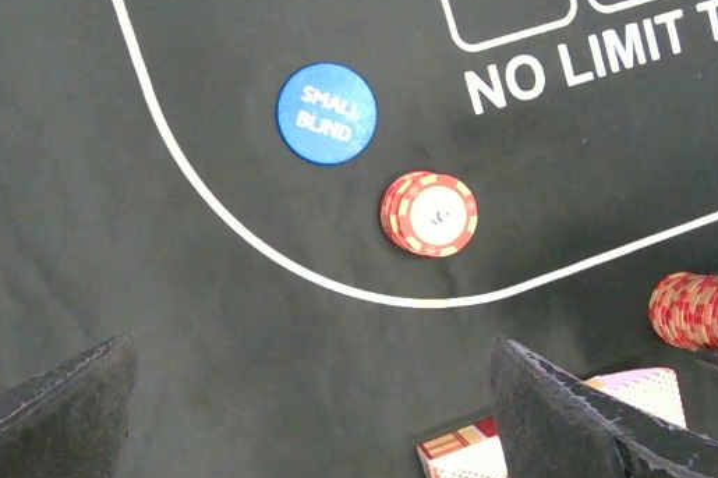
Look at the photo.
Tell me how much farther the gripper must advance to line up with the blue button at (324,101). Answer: 167 mm
